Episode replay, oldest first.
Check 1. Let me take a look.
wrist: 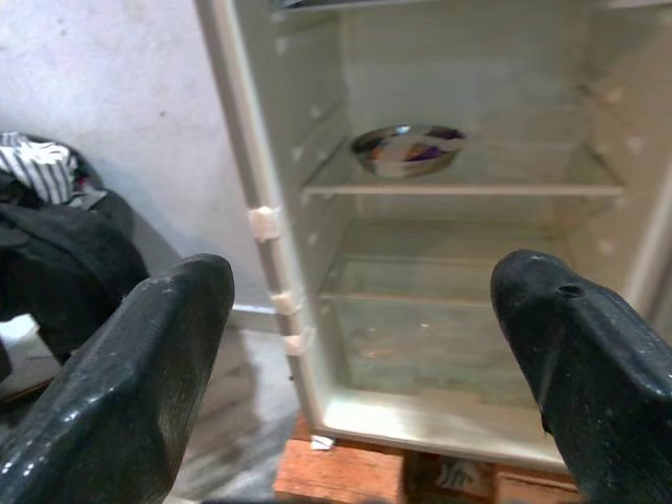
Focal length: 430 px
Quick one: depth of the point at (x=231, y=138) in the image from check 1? 46.4 cm
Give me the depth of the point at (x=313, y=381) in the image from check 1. 67.6 cm
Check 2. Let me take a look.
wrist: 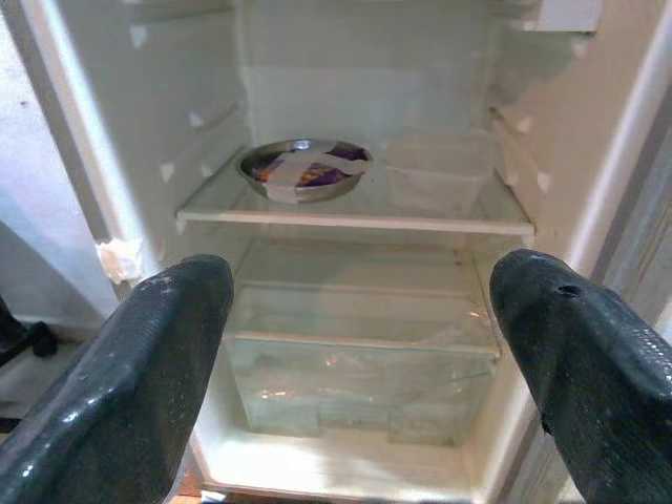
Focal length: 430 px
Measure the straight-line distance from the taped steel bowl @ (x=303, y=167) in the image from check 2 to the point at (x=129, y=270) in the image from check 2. 21.4 cm
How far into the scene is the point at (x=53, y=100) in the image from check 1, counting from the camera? 101.7 cm
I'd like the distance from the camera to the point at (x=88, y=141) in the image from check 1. 105.5 cm
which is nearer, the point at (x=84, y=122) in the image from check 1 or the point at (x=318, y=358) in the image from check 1 the point at (x=318, y=358) in the image from check 1
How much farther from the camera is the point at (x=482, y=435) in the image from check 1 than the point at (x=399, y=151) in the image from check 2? 16.2 cm
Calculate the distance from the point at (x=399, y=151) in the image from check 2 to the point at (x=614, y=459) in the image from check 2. 48.6 cm
